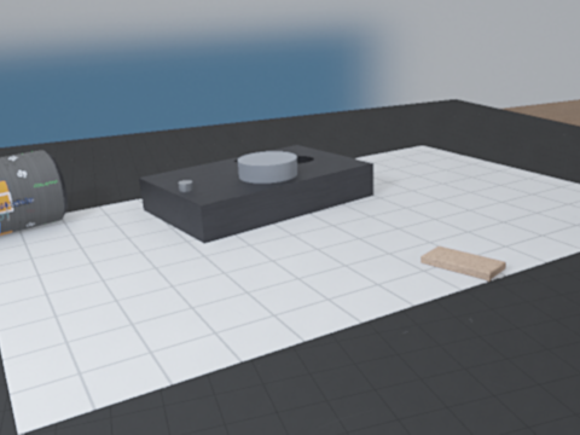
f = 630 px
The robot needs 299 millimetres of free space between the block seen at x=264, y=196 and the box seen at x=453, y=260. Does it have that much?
no
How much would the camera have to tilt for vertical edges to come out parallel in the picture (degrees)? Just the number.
19
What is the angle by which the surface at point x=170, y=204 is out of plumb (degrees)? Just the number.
0
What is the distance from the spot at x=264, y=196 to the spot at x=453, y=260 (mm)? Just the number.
171
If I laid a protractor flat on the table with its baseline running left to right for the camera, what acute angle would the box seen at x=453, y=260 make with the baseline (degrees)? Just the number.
43
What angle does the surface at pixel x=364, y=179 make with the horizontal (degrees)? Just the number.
90
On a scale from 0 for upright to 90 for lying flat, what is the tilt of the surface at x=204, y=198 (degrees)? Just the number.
89
